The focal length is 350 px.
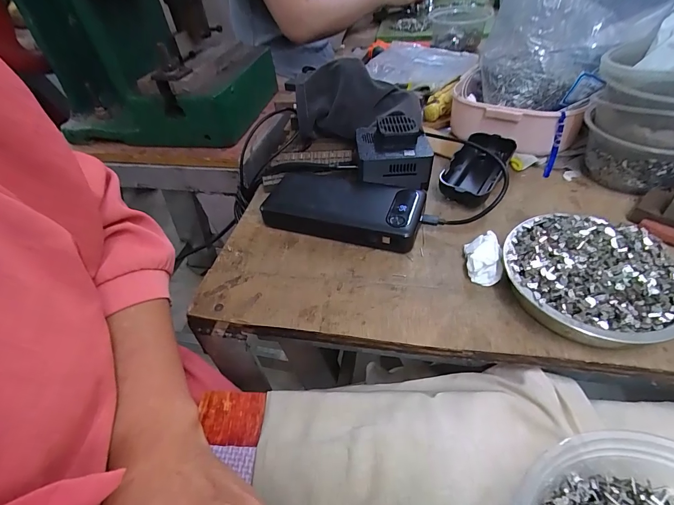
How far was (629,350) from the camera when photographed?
0.242 metres

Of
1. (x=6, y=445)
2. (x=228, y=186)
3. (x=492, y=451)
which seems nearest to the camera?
(x=6, y=445)

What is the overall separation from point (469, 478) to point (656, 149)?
1.061 ft

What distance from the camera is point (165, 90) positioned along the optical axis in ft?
1.763

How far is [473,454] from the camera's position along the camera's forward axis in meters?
0.230

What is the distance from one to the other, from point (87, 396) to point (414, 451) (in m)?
0.193

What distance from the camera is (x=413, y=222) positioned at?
32.1cm

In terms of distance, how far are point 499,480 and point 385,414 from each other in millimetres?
79

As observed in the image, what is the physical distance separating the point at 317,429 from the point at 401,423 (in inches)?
2.34

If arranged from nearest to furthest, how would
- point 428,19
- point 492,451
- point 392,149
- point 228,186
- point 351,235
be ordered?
point 492,451
point 351,235
point 392,149
point 228,186
point 428,19

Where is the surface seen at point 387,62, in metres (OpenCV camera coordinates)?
(0.078, -0.295, 0.549)

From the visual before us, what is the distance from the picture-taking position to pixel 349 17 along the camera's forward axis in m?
0.806

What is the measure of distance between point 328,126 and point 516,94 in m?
0.212

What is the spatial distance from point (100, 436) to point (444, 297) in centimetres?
24.1

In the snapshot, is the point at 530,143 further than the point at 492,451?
Yes

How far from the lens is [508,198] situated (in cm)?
36.2

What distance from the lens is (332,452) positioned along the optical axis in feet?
0.776

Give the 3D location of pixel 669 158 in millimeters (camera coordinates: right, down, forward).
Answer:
(295, -83, 314)

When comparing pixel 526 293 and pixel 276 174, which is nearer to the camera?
pixel 526 293

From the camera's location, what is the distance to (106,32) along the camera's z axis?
1.725ft

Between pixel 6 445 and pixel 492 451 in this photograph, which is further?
pixel 492 451

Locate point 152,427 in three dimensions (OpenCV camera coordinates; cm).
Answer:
(-10.6, 10.1, 20.4)

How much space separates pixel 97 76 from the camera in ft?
1.901
